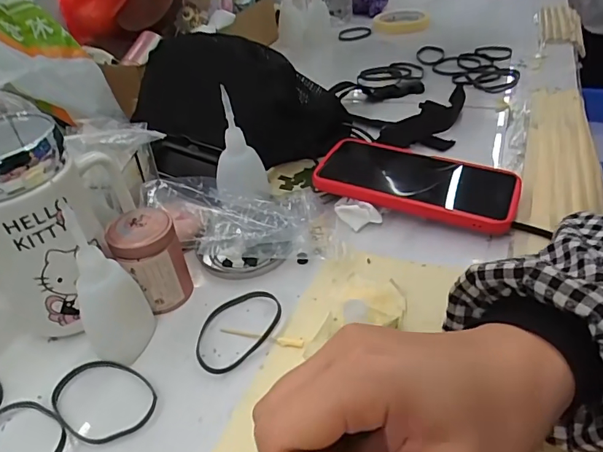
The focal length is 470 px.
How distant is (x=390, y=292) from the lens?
295 millimetres

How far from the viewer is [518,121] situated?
52.3 cm

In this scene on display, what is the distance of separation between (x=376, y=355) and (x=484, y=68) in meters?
0.585

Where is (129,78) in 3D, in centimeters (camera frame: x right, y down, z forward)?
(-20.7, -17.8, 57.2)

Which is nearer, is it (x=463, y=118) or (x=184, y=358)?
(x=184, y=358)

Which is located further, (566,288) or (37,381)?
(37,381)

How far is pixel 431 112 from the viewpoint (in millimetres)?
522

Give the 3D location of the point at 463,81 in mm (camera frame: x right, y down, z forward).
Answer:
(212, -188, 619)

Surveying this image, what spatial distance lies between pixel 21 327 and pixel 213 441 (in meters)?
0.179

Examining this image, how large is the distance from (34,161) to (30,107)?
0.512 ft

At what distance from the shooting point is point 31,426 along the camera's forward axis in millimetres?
279

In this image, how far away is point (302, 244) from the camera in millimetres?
372

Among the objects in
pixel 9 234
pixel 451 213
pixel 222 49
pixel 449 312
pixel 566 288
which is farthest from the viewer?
pixel 222 49

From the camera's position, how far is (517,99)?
0.574 m

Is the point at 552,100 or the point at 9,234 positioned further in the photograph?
the point at 552,100

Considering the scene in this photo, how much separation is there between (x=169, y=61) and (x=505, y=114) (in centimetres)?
37.4

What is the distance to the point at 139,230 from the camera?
31.8 centimetres

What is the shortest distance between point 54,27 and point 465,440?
504mm

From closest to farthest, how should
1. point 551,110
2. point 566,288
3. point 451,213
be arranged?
point 566,288, point 451,213, point 551,110

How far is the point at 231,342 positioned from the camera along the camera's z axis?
1.040 feet

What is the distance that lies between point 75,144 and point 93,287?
17.5 cm

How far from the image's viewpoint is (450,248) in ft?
1.241

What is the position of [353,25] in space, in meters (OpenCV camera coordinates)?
(0.098, -0.377, 0.893)
